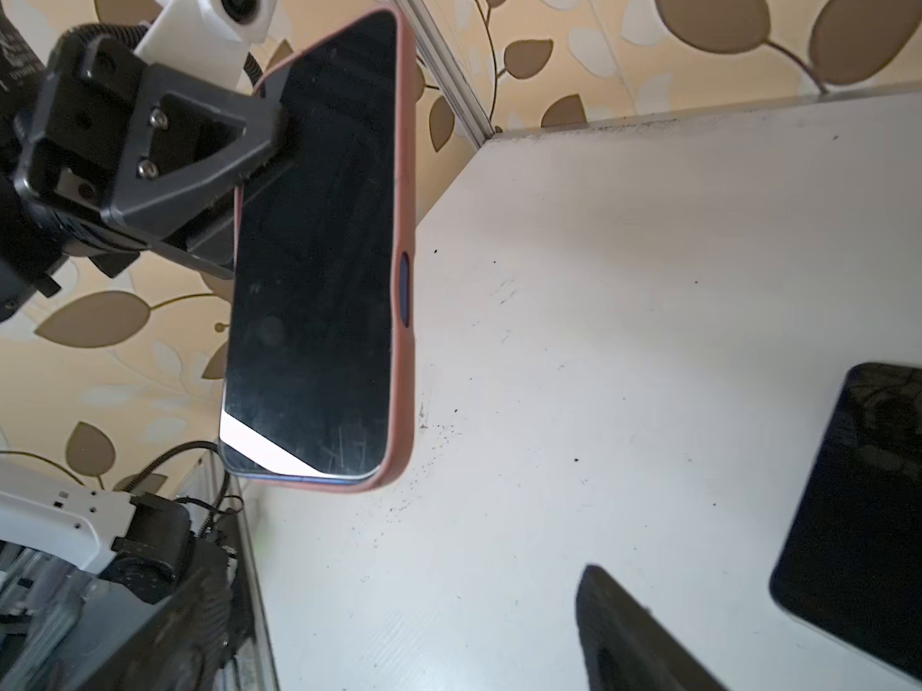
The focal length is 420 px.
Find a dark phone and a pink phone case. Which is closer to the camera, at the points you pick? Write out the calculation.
Dark phone: pixel (877, 574), depth: about 20.2 cm
Pink phone case: pixel (398, 449), depth: about 11.1 cm
Compare the depths: 11.1 < 20.2
Answer: pink phone case
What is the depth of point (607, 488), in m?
0.309
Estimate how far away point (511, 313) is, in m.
0.478
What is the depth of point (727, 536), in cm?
25.1
